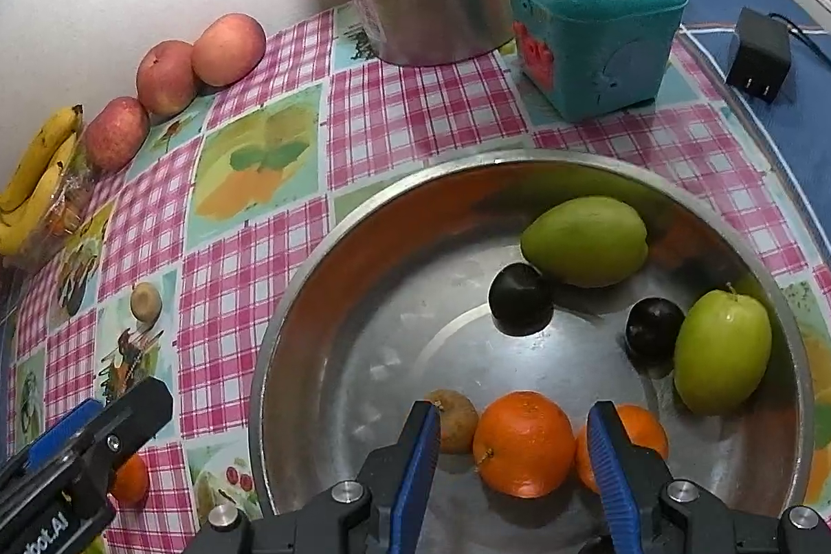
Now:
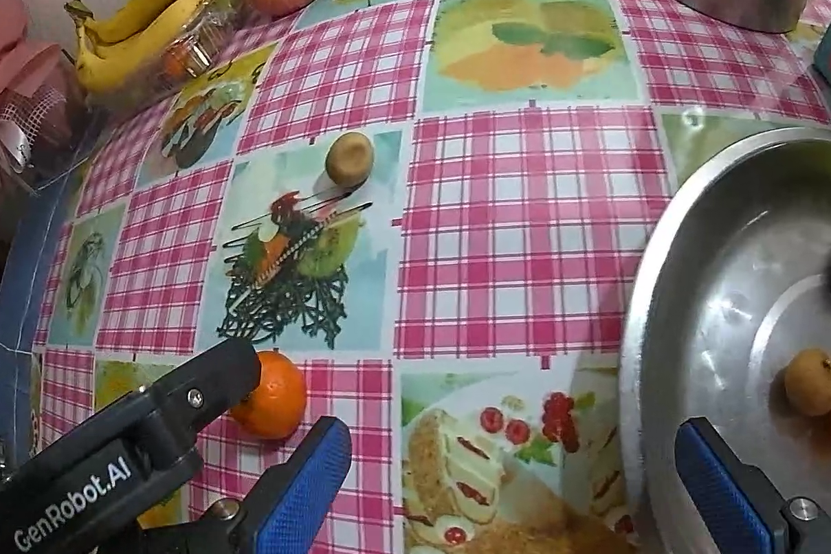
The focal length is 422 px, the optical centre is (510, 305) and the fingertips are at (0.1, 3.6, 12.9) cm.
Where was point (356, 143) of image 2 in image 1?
[142, 292]
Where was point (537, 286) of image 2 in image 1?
[244, 375]
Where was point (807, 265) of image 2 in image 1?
[468, 298]
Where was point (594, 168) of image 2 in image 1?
[280, 269]
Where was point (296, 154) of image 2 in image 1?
[126, 298]
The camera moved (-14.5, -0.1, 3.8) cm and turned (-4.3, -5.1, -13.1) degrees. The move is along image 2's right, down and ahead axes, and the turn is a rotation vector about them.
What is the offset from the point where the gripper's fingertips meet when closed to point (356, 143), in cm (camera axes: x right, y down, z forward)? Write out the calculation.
In image 1: (142, 292)
Lens distortion: too large to triangulate
Estimated depth ≈ 18.3 cm
Right of the camera ≈ -7.4 cm
Down from the camera ≈ -7.8 cm
From the fingertips = (right, down, depth) - fingertips = (-7.4, -7.8, 18.3) - (0.1, 3.6, 12.9) = (-7.5, -11.4, 5.4) cm
Between the fingers? no
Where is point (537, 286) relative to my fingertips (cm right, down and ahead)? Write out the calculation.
In image 1: (244, 375)
Lens distortion: too large to triangulate
Estimated depth ≈ 17.6 cm
Right of the camera = (x - centre x) · depth / focal length = (537 - 510) · 17.6 / 422 = 1.1 cm
Down from the camera = (y - centre y) · depth / focal length = (286 - 305) · 17.6 / 422 = -0.8 cm
From the fingertips = (right, down, depth) - fingertips = (1.1, -0.8, 17.6) - (0.1, 3.6, 12.9) = (1.0, -4.4, 4.7) cm
Between the fingers? no
